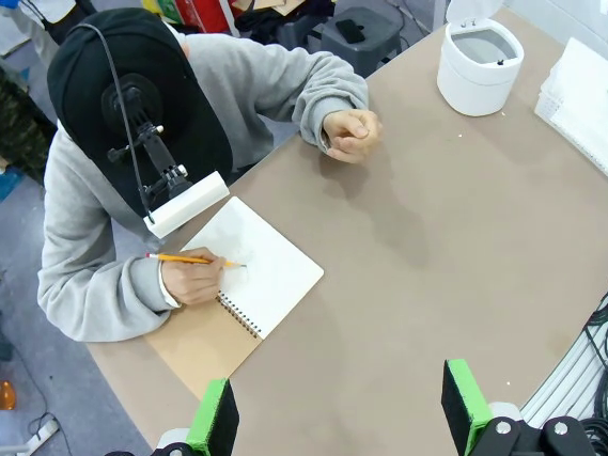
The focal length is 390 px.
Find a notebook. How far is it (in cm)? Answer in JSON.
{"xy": [204, 341], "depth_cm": 58.9}
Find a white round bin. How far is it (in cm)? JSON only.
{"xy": [472, 85], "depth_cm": 56.4}
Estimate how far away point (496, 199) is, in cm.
59.0
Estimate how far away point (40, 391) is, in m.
1.483
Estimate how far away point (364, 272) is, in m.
0.587
